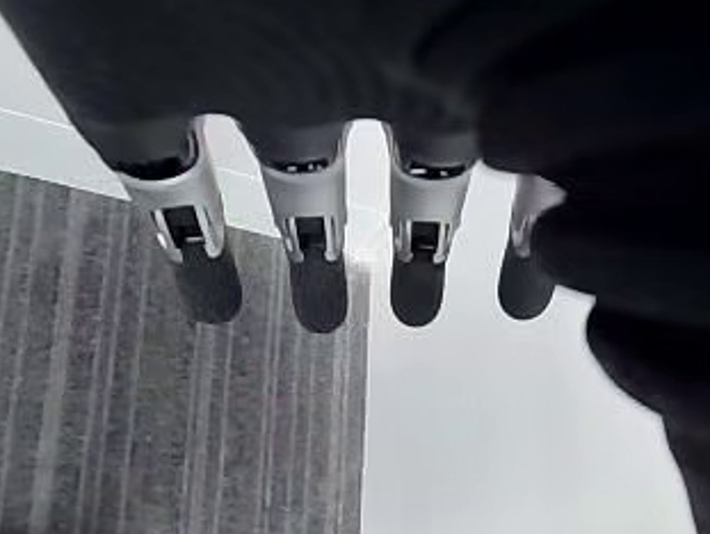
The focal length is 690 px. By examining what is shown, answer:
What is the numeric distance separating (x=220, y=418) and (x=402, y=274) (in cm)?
42.9

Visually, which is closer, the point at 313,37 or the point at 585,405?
the point at 313,37

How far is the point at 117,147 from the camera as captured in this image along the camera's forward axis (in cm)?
11.9

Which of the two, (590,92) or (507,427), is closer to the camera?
(590,92)

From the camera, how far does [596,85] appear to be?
0.167 feet

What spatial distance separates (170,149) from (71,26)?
0.164 feet

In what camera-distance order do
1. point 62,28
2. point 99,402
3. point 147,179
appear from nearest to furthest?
point 62,28 < point 147,179 < point 99,402

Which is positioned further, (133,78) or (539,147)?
(133,78)

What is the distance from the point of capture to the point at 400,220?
166mm

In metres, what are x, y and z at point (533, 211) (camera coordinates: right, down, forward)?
(0.027, -0.009, 0.104)

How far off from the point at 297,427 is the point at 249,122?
20.91 inches

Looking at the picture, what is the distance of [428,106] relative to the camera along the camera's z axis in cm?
6.6

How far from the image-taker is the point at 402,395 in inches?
23.90

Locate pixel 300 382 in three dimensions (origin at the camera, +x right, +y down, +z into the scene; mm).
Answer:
(-48, 100, 604)

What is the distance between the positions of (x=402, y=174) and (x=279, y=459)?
1.530ft

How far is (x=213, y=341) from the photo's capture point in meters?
0.59

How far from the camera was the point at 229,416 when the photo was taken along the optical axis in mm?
576

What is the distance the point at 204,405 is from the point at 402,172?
0.46 m

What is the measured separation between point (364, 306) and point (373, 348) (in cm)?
4.0

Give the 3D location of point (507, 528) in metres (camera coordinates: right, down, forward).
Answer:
(0.104, 0.179, 0.445)

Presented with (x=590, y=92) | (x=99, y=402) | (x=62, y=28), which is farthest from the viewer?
(x=99, y=402)

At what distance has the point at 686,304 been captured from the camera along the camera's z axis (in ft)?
0.18

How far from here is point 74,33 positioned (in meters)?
0.07
